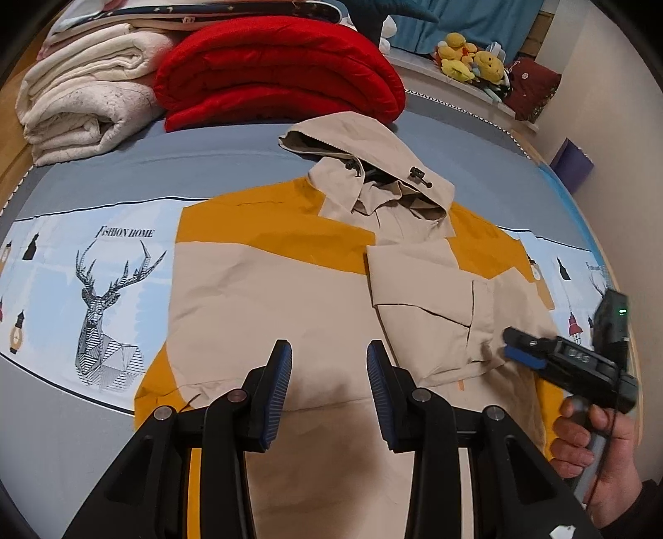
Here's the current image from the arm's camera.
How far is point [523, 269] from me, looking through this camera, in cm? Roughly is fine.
38 cm, roughly.

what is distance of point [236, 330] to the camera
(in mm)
Looks like 238 mm.

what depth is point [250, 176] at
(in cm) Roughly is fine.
Estimated at 38 cm.

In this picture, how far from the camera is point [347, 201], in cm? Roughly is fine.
Close to 33 cm.

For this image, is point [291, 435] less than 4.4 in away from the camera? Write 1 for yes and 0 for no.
0

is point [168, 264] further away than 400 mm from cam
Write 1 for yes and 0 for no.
0

